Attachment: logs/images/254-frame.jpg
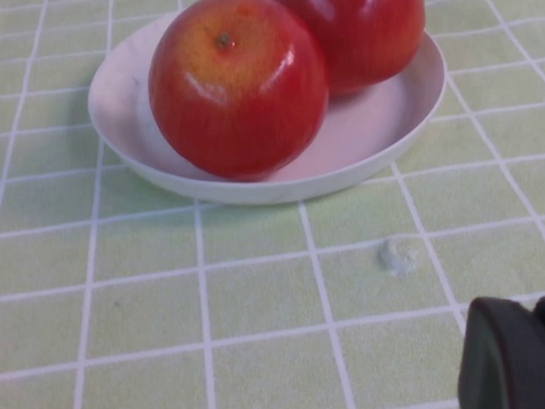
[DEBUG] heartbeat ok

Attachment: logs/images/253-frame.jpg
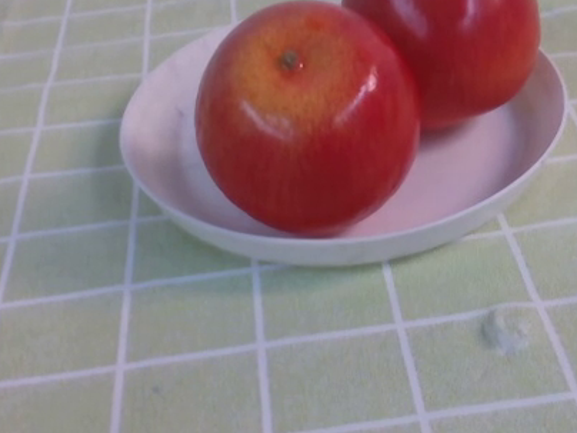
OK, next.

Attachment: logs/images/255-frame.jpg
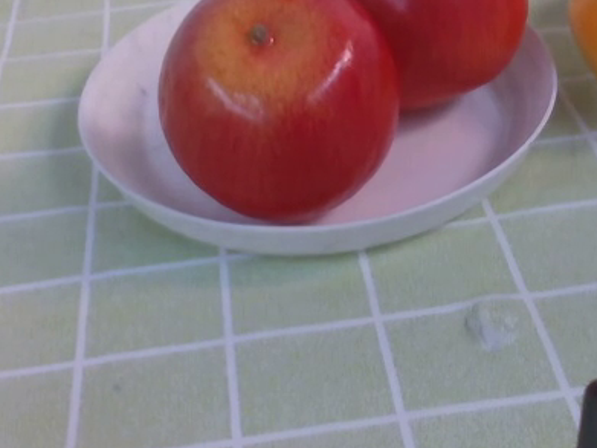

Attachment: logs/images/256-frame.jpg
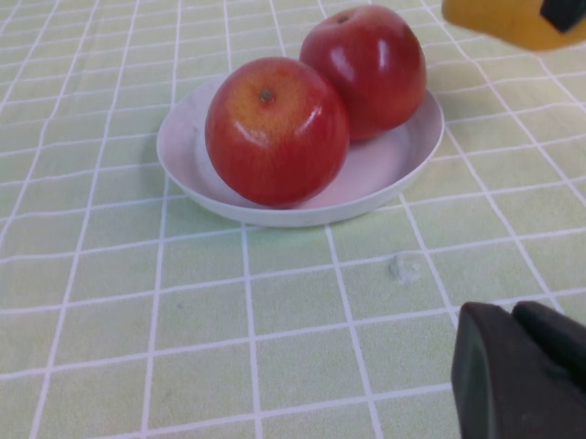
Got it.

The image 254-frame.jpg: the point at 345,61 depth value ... 32.8 cm
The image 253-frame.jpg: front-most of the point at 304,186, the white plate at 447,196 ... The point at 304,186
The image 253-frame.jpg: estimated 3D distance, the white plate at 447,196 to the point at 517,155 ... 3.7 cm
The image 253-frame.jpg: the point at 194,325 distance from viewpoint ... 30.6 cm
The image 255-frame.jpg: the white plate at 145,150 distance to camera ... 37.0 cm
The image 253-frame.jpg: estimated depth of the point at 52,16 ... 51.3 cm
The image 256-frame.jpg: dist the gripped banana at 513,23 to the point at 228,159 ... 16.0 cm
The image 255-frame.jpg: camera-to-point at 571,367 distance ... 27.2 cm
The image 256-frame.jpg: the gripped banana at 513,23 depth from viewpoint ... 28.3 cm
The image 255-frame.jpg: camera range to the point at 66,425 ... 27.5 cm
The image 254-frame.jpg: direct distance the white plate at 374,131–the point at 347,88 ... 2.5 cm
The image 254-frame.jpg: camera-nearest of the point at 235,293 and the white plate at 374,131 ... The point at 235,293
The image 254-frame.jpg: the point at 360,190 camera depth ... 32.2 cm
